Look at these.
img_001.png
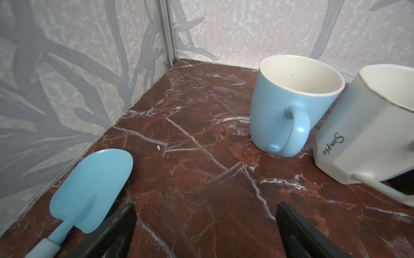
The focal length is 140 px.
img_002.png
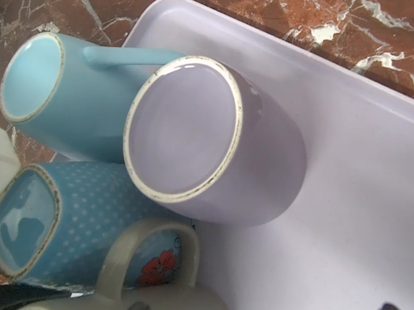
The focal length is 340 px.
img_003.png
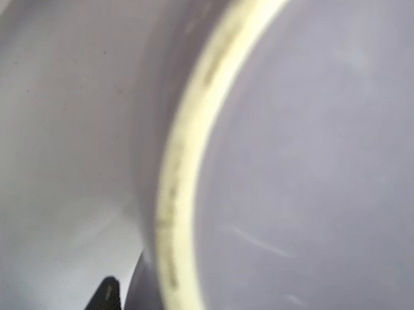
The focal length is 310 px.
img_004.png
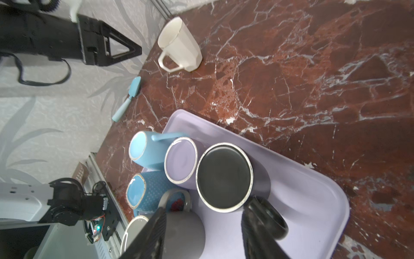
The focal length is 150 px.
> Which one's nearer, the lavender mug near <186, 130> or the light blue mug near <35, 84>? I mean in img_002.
That would be the lavender mug.
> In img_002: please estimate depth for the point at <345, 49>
Maybe 22.8 centimeters.
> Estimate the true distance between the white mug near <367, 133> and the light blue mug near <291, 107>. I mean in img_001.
Around 6.4 centimeters, point to point.
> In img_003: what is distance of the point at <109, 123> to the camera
Depth: 11.6 centimeters.
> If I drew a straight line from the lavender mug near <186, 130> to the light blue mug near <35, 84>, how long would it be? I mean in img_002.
I'd say 10.6 centimeters.
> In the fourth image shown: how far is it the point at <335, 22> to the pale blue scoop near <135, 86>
It's about 62.0 centimeters.
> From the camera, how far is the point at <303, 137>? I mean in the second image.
22.8 centimeters, roughly.
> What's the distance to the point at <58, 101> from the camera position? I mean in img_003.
It's 11.1 centimeters away.
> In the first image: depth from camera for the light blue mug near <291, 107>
It's roughly 13.6 centimeters from the lens.
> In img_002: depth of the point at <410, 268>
Maybe 17.9 centimeters.
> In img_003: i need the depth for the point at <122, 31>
About 10.6 centimeters.
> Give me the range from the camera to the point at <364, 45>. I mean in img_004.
The point at <364, 45> sits about 22.8 centimeters away.
